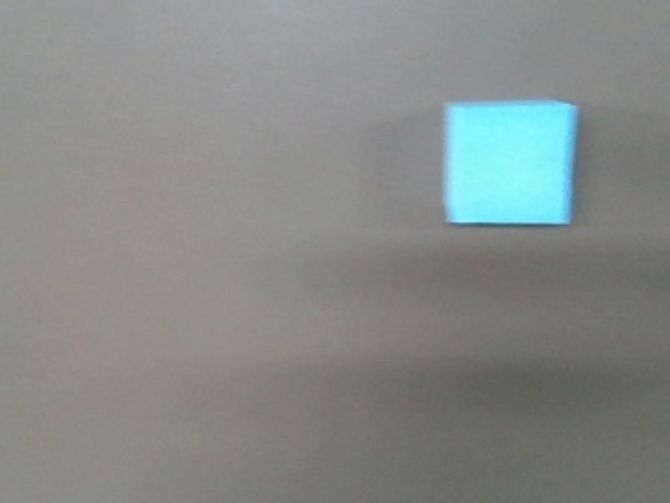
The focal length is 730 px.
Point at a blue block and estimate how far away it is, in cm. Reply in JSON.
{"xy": [509, 162], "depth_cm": 38.0}
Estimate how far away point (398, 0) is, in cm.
41.4
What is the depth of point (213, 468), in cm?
52.3
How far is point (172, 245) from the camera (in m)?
0.48
